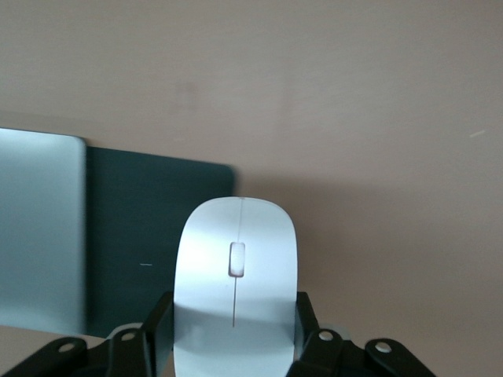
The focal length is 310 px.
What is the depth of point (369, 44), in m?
0.26
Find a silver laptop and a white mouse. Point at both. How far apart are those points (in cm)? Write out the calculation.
Silver laptop: at (42, 165), depth ≈ 29.2 cm
White mouse: at (236, 262), depth ≈ 14.8 cm
Offset across the image ≈ 20.5 cm
Depth offset = 29.2 − 14.8 = 14.4 cm
Distance = √(offset across the image² + depth offset²) = √(20.5² + 14.4²) = 25.1 cm
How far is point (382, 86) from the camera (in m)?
0.26
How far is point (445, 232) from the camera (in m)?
0.28
